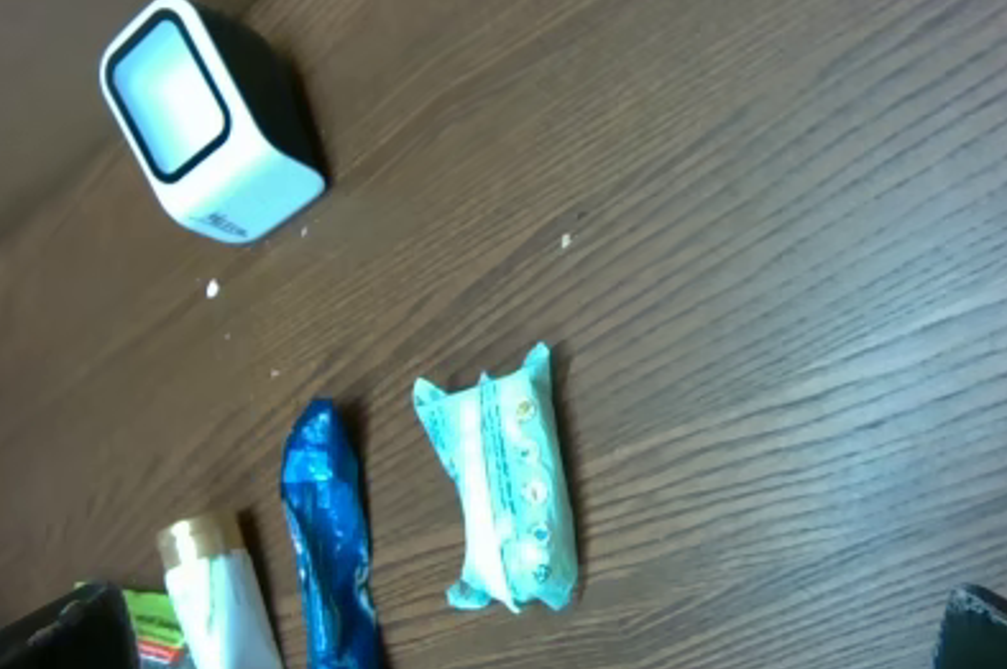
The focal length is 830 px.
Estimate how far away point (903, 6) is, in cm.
34.1
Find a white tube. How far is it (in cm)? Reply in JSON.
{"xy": [215, 596], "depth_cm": 47.3}
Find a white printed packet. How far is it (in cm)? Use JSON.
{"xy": [489, 422], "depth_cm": 38.3}
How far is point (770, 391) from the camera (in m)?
0.36
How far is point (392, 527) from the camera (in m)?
0.46
